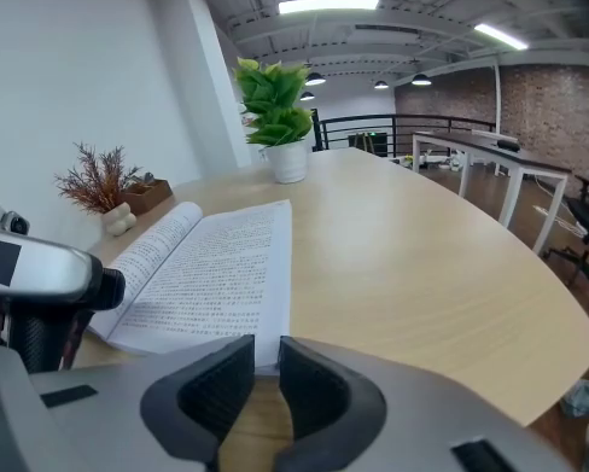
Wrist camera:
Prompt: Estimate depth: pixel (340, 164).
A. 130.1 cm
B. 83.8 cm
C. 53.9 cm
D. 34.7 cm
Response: C

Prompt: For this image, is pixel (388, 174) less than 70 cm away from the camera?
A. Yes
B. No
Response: A

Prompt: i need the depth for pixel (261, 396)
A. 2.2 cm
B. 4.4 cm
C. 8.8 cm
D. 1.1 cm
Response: C

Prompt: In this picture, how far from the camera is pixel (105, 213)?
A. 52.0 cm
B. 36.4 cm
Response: B

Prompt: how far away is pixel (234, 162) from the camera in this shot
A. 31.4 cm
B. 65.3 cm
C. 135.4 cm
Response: C

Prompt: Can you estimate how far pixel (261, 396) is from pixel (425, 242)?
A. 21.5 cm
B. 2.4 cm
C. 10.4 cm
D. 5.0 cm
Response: A

